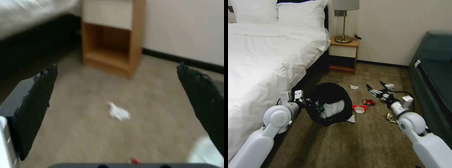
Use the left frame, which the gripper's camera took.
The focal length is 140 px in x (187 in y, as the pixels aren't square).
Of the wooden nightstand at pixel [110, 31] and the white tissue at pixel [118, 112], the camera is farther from the wooden nightstand.
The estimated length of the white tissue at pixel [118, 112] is 118 millimeters.
